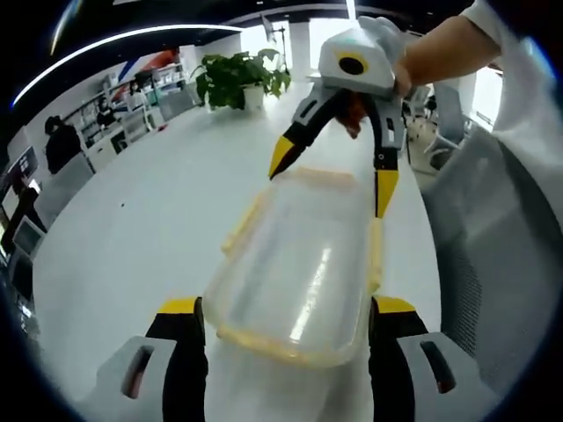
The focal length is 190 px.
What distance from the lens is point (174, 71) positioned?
3388 millimetres

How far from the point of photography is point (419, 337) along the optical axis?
51 mm

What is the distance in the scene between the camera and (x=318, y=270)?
17.0 cm

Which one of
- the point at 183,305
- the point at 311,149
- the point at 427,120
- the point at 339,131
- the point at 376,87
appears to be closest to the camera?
the point at 183,305

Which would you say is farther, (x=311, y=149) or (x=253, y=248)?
(x=311, y=149)

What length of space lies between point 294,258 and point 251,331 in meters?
0.08

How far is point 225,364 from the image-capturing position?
121 mm

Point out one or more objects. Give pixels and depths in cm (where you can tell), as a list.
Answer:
- clear plastic container (299, 264)
- grey mesh chair (493, 264)
- potted plant (233, 79): 51.2 cm
- white table (132, 237): 23.7 cm

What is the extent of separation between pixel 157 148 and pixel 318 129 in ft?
2.02

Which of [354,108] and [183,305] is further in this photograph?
[354,108]

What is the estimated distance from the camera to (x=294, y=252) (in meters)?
0.18

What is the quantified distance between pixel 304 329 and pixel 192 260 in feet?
0.52

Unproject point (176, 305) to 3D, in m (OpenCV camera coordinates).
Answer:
(-0.061, 0.052, 0.081)

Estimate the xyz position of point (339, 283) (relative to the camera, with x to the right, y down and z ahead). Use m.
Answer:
(0.050, 0.066, 0.159)

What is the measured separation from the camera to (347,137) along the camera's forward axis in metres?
0.44

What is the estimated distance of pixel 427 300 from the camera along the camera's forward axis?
5.90 inches

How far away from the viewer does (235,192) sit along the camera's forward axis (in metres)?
0.30

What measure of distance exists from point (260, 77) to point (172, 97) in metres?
2.40
